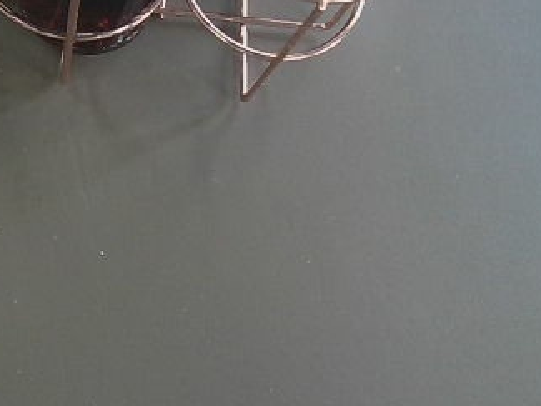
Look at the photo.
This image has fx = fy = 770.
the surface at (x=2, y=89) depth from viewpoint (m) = 0.35
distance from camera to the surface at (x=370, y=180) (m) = 0.40
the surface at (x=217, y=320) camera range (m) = 0.36
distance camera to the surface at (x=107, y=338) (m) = 0.34
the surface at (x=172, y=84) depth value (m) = 0.37
